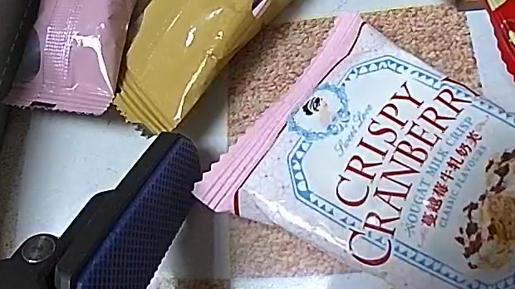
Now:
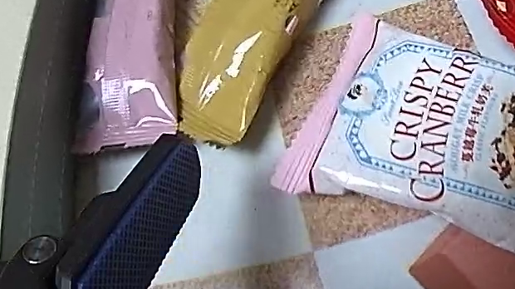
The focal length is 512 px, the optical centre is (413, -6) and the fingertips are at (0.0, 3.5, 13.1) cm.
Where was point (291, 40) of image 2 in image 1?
[261, 24]
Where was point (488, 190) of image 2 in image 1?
[445, 266]
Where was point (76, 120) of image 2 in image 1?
[16, 67]
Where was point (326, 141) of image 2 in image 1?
[264, 160]
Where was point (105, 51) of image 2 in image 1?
out of view
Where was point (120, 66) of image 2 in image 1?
[69, 16]
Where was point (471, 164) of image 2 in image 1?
[432, 229]
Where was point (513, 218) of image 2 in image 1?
out of view
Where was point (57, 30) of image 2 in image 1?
out of view
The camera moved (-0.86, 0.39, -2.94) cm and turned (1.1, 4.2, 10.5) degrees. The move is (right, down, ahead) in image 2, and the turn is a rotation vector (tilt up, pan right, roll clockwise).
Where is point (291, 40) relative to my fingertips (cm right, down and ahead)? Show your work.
In image 1: (261, 24)
Lens distortion: small
With the camera's turn undone = (261, 24) rotated by (-1.1, -4.2, -10.5) degrees = (228, 66)
Parallax in x = 228 − 291 = -63 px
Pixels from centre = 228 − 413 = -185 px
Depth = (focal length × move right − pixels from centre × move ahead) ÷ parallax = (512 × (-0.86) − (-185) × (-2.94)) ÷ (-63) = (-440.32 − 543.9) ÷ (-63) = -984.22 ÷ (-63) = 15.6 cm
Right of the camera = (x − centre x) × depth ÷ focal length = (291 − 413) × 15.6 ÷ 512 = -3.7 cm
Down from the camera = (y − centre y) × depth ÷ focal length = (40 − (-6)) × 15.6 ÷ 512 = 1.4 cm
Offset = (right, down, depth) − fingertips = (-3.7, 1.4, 15.6) − (0.0, 3.5, 13.1) = (-3.7, -2.1, 2.5) cm
Between the fingers? no
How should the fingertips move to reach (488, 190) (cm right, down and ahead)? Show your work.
In image 1: (445, 266)
Lens distortion: too large to triangulate
Depth ≈ 11.2 cm
Right of the camera ≈ 1.7 cm
Down from the camera ≈ 4.6 cm
Offset = (right, down, depth) − fingertips = (1.7, 4.6, 11.2) − (0.0, 3.5, 13.1) = (1.7, 1.1, -1.9) cm
Between the fingers? yes
